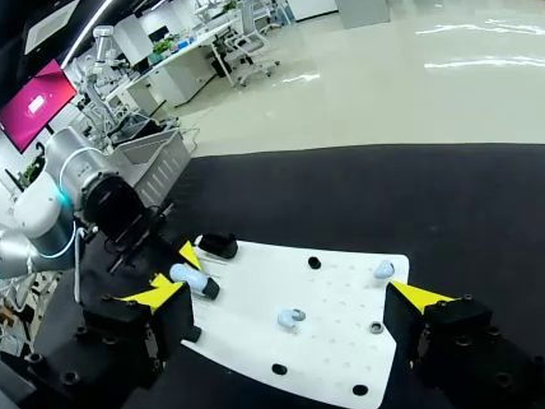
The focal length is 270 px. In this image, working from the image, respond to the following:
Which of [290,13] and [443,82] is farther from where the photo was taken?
[290,13]

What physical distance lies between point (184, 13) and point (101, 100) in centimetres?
401.6

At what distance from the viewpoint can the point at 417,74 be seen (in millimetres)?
1779

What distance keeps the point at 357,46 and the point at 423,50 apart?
2.749ft

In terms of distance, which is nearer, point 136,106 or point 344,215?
point 344,215

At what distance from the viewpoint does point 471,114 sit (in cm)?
126.9

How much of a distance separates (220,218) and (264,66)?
320.9 centimetres

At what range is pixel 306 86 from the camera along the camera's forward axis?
2386 mm

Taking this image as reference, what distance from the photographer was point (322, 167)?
39.3 cm

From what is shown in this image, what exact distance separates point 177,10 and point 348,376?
683.9 centimetres

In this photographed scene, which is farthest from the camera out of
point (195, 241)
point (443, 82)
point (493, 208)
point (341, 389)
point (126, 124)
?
point (126, 124)

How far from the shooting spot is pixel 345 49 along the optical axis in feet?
8.742

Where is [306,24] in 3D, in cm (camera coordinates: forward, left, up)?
(415.1, -55.5, 331.1)

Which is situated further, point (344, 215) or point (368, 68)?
point (368, 68)

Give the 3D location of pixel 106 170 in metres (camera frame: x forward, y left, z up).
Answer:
(0.301, 0.217, 0.042)

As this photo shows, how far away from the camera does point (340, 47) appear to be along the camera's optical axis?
2744 millimetres

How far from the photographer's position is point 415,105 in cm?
155.2

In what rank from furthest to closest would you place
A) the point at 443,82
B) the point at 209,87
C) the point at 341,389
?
the point at 209,87
the point at 443,82
the point at 341,389

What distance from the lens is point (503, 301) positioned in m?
0.171

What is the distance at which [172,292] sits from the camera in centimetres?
9.1

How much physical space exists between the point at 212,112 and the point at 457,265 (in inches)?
122.02

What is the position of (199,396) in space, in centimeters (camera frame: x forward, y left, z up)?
(24.5, 9.0, -22.2)

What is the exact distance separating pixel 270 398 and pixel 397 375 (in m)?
0.124
